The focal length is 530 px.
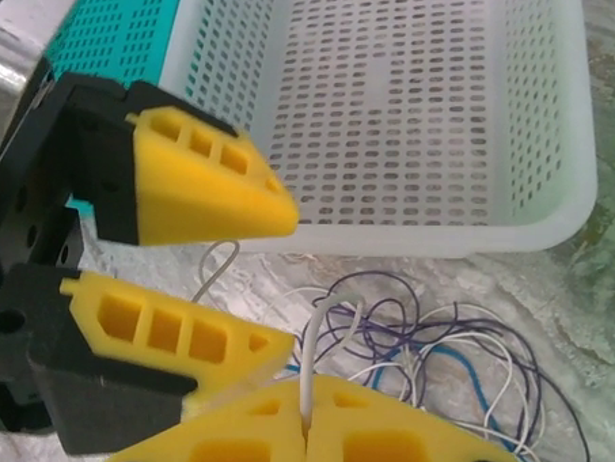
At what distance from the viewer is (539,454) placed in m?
0.320

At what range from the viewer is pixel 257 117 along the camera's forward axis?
441 millimetres

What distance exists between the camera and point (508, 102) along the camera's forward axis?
0.382 m

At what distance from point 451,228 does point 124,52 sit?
0.405 m

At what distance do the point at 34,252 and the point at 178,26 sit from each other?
0.877ft

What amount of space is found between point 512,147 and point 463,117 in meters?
0.050

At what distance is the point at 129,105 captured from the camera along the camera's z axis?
0.165 m

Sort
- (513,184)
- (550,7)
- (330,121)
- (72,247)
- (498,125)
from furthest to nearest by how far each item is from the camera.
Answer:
1. (330,121)
2. (498,125)
3. (513,184)
4. (550,7)
5. (72,247)

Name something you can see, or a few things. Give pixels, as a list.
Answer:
- white cable [307,372]

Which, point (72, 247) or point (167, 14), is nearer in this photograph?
point (72, 247)

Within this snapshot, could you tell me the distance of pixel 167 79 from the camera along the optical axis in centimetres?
35.8

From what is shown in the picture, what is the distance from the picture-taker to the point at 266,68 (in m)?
0.458

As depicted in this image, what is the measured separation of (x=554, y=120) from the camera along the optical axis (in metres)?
0.295

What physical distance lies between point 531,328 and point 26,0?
0.337m

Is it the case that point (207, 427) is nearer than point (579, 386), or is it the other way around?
point (207, 427)

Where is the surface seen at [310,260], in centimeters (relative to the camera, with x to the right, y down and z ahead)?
(0.2, 2.1, 40.0)

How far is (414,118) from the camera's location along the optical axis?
0.412 metres

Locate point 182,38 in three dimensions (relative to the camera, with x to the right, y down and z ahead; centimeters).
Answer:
(-8.9, -13.7, 36.9)
